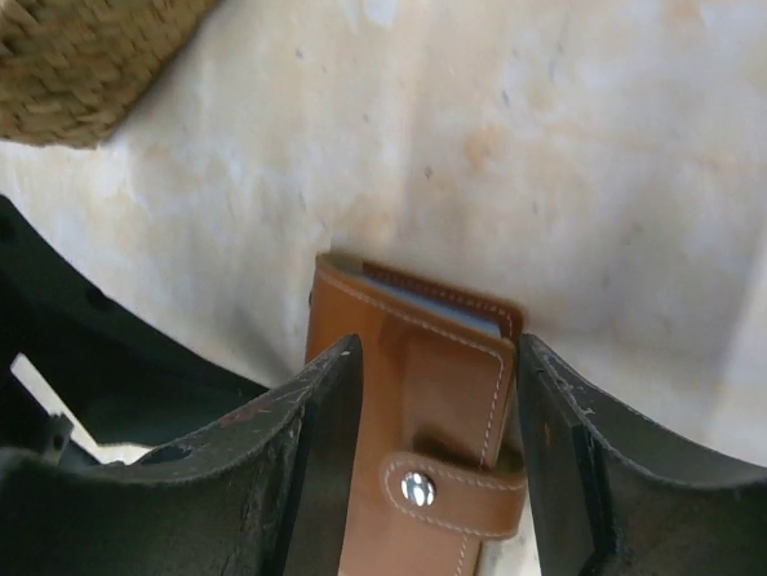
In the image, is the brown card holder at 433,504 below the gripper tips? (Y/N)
Y.

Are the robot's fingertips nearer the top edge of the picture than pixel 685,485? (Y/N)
Y.

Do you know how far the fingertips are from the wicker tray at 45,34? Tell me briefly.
From the fingertips, the distance to the wicker tray at 45,34 comes to 15.7 cm.

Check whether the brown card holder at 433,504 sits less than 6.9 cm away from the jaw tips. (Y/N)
Y

